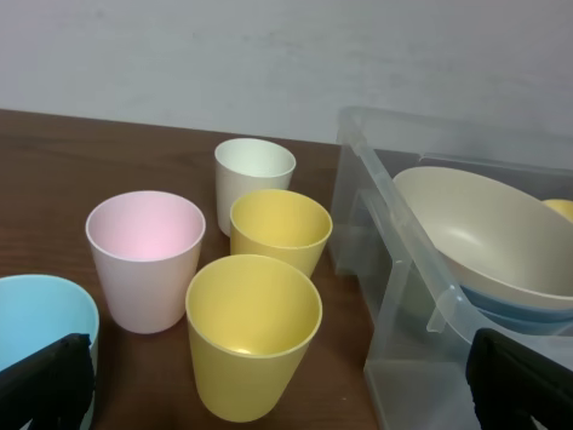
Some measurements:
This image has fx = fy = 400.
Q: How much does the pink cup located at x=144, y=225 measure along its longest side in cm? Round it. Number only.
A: 10
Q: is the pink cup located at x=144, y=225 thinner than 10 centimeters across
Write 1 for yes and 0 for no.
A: 1
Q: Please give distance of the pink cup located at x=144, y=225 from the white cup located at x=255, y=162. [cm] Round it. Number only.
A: 14
